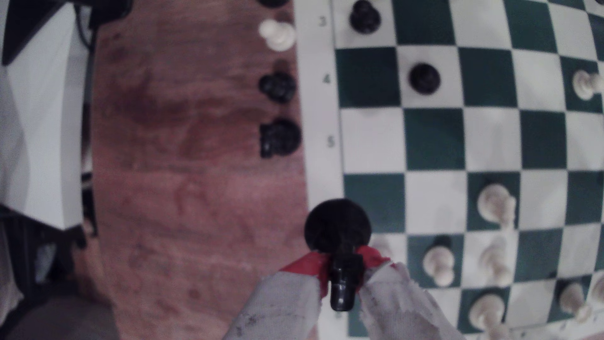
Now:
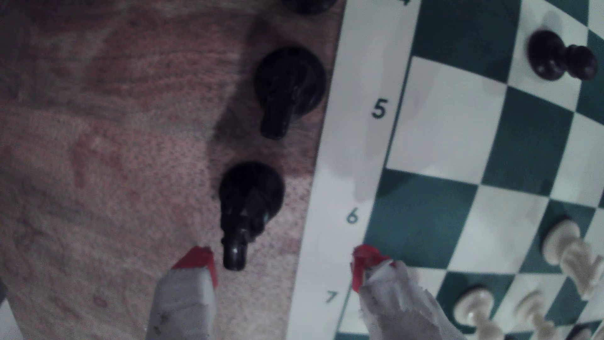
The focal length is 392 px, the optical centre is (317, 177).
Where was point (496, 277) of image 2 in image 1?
[448, 236]
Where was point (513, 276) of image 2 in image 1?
[463, 234]
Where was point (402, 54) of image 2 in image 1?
[334, 110]
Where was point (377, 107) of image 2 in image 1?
[328, 141]
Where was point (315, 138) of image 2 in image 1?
[302, 164]
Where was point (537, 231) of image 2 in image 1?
[467, 196]
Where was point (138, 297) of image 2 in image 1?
[221, 283]
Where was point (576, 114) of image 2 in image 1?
[465, 108]
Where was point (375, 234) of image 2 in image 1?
hidden
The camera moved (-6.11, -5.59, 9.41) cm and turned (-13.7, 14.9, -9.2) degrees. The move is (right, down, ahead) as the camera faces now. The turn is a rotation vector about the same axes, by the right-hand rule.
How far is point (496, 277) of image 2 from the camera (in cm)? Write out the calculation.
Same point in image 1: (448, 236)
Lens distortion: too large to triangulate
Depth by eye ~ 14.6 cm
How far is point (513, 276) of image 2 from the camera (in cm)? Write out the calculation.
Same point in image 1: (463, 234)
Lens distortion: too large to triangulate
Depth by eye ~ 14.7 cm
